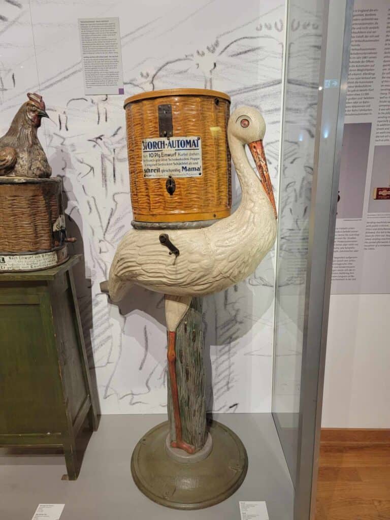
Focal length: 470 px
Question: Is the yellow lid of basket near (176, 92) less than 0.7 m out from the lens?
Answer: No.

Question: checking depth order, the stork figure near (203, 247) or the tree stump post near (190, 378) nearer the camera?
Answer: The stork figure.

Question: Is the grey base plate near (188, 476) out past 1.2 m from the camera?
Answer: Yes.

